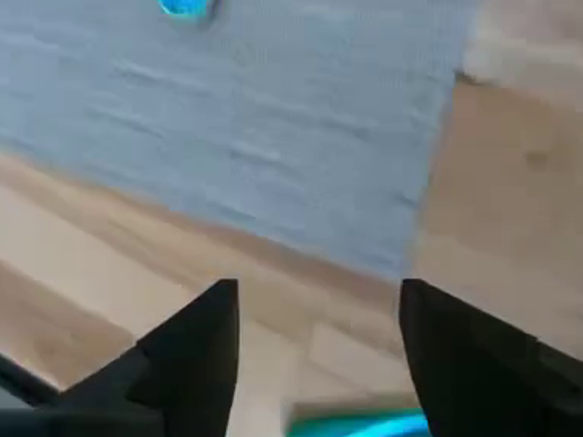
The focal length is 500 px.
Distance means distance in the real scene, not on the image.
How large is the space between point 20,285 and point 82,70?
0.357ft

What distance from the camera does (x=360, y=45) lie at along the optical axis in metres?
0.141

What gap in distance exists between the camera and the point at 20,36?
0.185m

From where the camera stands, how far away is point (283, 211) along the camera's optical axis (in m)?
0.165

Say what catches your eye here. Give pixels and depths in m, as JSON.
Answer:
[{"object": "turquoise utensil", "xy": [351, 433], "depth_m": 0.176}]

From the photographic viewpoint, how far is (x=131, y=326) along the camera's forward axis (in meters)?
0.207

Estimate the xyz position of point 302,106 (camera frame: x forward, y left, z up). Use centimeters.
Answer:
(15.2, -0.3, 3.4)

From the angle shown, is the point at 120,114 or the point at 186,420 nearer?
the point at 186,420

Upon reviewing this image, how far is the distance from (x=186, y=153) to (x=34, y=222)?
87mm

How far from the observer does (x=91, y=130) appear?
185 mm

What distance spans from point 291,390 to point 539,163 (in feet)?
0.373

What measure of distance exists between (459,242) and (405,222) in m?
0.016

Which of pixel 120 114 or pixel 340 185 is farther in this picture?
pixel 120 114

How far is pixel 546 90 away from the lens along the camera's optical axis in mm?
127

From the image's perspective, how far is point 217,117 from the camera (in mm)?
164

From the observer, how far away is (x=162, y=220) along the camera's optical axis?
18.5 centimetres

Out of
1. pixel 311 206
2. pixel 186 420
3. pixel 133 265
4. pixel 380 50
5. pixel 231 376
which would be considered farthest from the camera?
pixel 133 265

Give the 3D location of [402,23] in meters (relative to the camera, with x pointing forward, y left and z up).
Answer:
(0.135, -0.030, 0.053)
